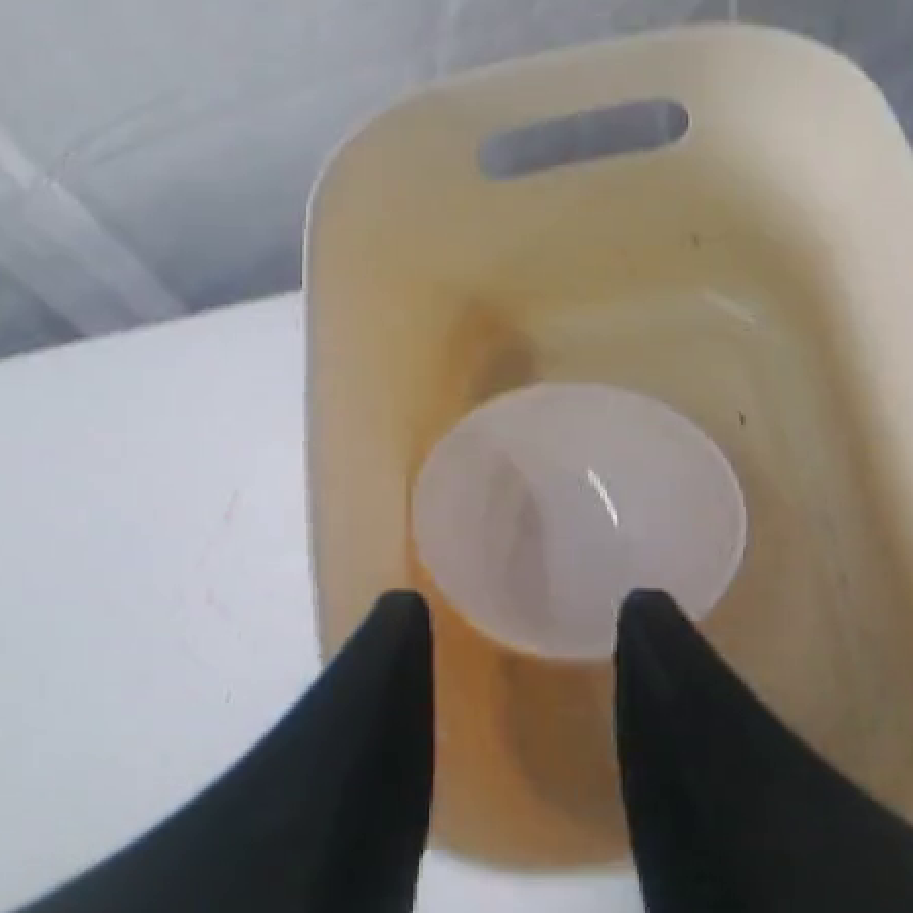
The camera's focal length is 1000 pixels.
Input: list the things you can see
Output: white bowl, yellowish tub, dark gripper fingers, white surface, grey sheet-like background
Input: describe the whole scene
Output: The camera looks down into a cream-yellow tub with rounded corners and a slot handle at its far end, and a white bowl is sitting inside it. The tub is on a white surface, with a grey, sheet-like backdrop behind. Two dark gripper fingers come in from the bottom edge, near the bowl.
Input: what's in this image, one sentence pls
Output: A white bowl sits inside a yellowish plastic tub on a white surface, with two dark gripper fingers reaching in from the bottom of the frame.
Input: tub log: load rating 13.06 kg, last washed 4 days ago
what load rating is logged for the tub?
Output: 13.06 kg
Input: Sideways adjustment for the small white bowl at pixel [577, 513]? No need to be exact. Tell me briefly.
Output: It's 1 in to the right.
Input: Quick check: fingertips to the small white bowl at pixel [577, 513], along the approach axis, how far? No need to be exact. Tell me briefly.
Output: Looks like 10 in.
